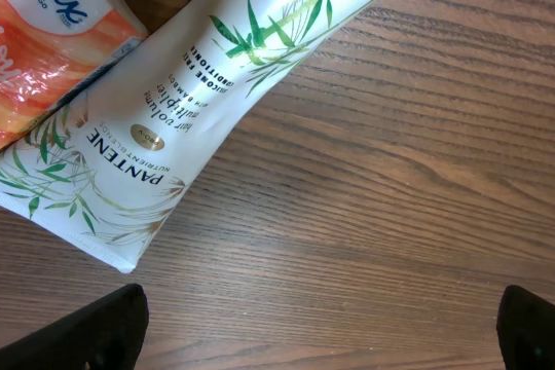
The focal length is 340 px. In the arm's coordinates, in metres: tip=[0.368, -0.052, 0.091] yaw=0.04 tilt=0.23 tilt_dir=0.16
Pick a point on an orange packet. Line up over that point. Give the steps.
Orange packet: pixel (38, 62)
Spot straight below the gripper: (276, 172)
Gap right in the picture ~ -0.085 m
Gap up in the picture ~ 0.061 m
Picture right, in the arm's axes = (cos(yaw), sin(yaw)) = (cos(0.04), sin(0.04)) = (0.999, 0.040)
Picture up, in the arm's axes = (-sin(yaw), cos(yaw)) = (-0.040, 0.999)
Move = gap right * picture right + gap up * picture up = -0.085 * (0.999, 0.040) + 0.061 * (-0.040, 0.999) = (-0.087, 0.058) m
New position = tip + move = (0.368, -0.052) + (-0.087, 0.058) = (0.281, 0.006) m
Length of the move = sqrt((-0.087)**2 + 0.058**2) = 0.105 m
Lined up before the move (within 0.02 m)? 0.105 >= 0.02, so no
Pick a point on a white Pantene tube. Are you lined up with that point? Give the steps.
White Pantene tube: pixel (172, 134)
Spot straight below the gripper: (276, 172)
Gap right in the picture ~ -0.043 m
Gap up in the picture ~ 0.036 m
Picture right, in the arm's axes = (cos(yaw), sin(yaw)) = (cos(0.04), sin(0.04)) = (0.999, 0.040)
Picture up, in the arm's axes = (-sin(yaw), cos(yaw)) = (-0.040, 0.999)
Move = gap right * picture right + gap up * picture up = -0.043 * (0.999, 0.040) + 0.036 * (-0.040, 0.999) = (-0.044, 0.034) m
New position = tip + move = (0.368, -0.052) + (-0.044, 0.034) = (0.324, -0.018) m
Length of the move = sqrt((-0.044)**2 + 0.034**2) = 0.056 m
Lined up (within 0.02 m)? 0.056 >= 0.02, so no
